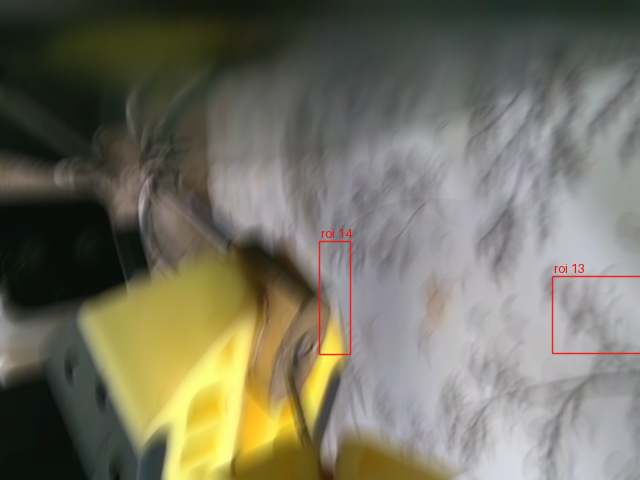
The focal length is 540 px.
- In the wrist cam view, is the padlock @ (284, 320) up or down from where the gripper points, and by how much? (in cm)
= 1.5 up
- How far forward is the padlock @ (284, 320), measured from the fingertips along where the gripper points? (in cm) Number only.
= 2.4
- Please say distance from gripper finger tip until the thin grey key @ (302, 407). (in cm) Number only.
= 2.9
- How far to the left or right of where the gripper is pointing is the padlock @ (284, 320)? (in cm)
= 0.8 to the left
